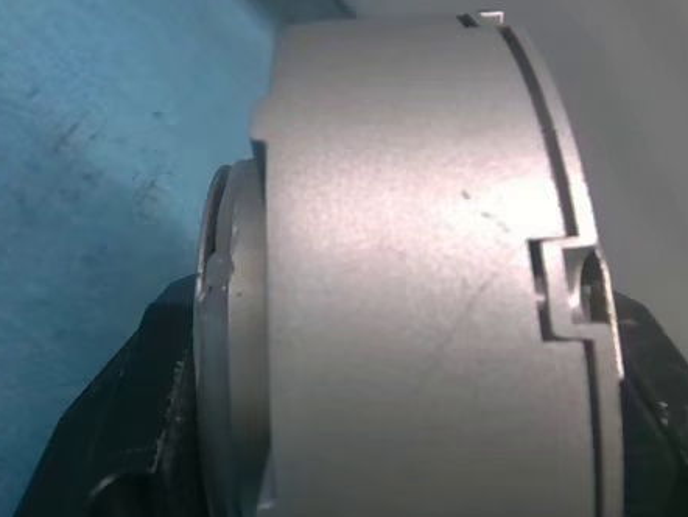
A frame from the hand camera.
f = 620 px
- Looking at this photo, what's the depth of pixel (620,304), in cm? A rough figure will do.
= 8
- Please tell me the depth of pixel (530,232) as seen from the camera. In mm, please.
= 65
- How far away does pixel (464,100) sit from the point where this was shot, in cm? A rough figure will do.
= 7
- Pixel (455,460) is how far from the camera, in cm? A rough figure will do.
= 6
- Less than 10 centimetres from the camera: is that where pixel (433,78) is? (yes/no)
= yes
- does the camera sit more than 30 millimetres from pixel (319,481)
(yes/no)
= yes
